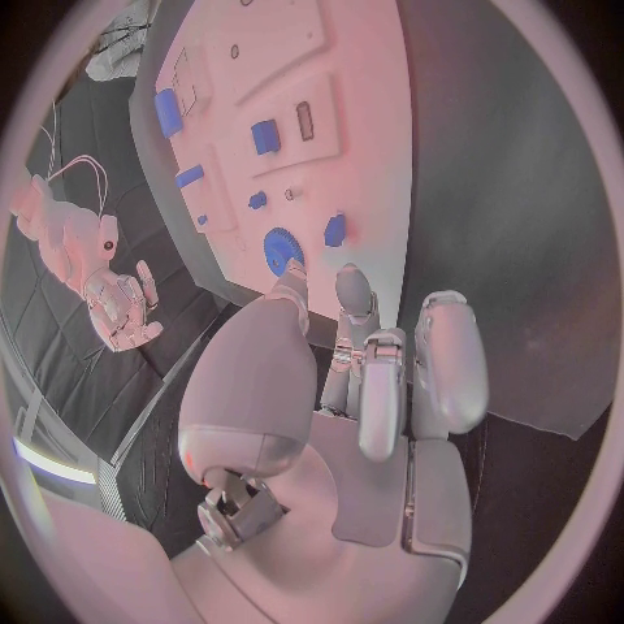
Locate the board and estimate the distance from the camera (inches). x=351, y=156, 4 inches
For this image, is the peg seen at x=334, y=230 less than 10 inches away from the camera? yes
